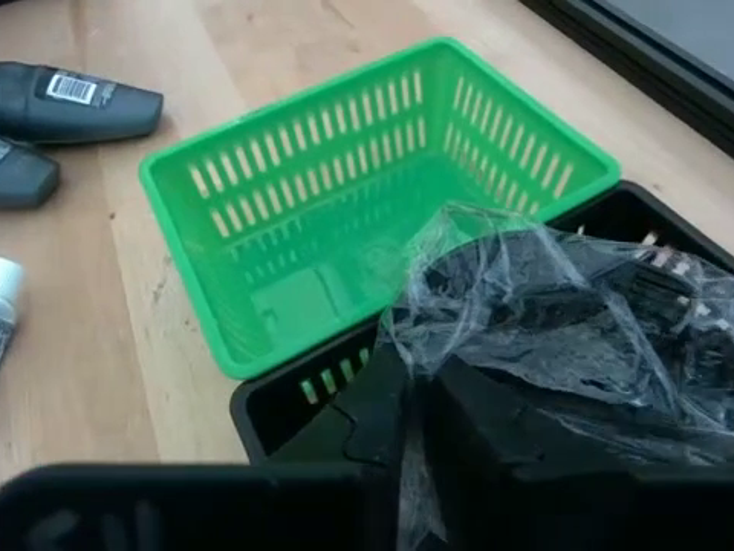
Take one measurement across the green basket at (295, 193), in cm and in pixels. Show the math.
Physical size ≈ 14.6 cm
Opposite edges: (182, 276), (533, 101)
Size in the image = sqrt((533 - 182)^2 + (276 - 101)^2) = 392 px
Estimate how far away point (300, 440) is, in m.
0.064
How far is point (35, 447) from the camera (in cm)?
19.1
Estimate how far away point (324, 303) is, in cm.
21.7
